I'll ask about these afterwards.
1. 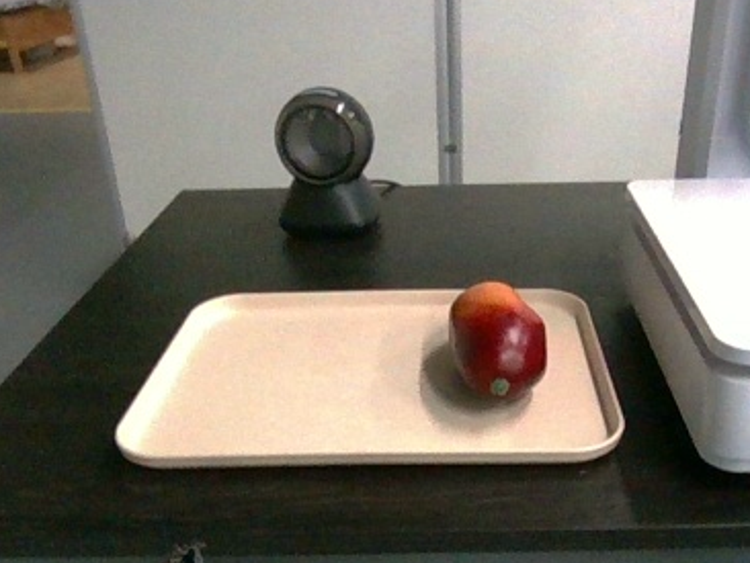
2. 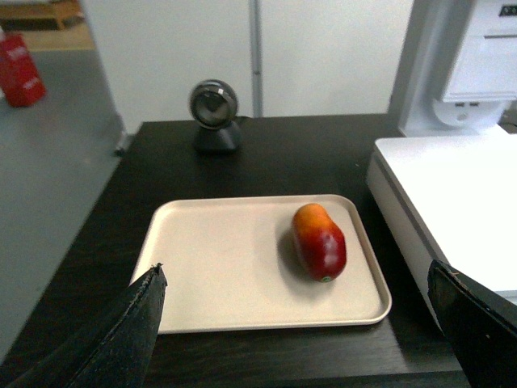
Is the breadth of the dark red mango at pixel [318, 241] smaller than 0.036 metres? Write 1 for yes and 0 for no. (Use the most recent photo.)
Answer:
0
